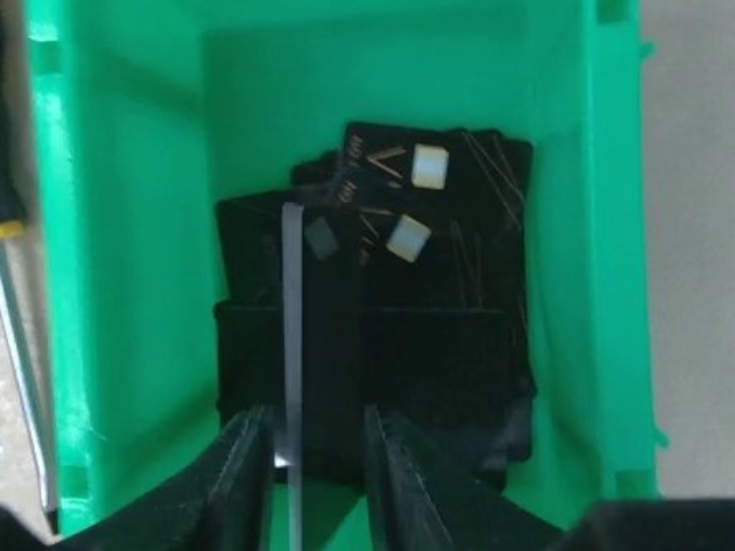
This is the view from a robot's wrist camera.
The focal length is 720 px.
In camera coordinates, the surface at (229, 525) has a depth of 88 millimeters.
The camera sees the surface at (457, 232) at a depth of 205 millimeters.
In this image, the depth of the surface at (370, 142) is roughly 205 millimeters.
The distance from the camera to the surface at (701, 234) is 209 millimeters.
Comparing how far the surface at (58, 217) and the surface at (668, 479) are from the camera, the farther is the surface at (668, 479).
The camera's distance to the surface at (691, 55) comes out to 205 millimeters.
Between the surface at (58, 217) and the surface at (668, 479), the distance is 183 millimeters.
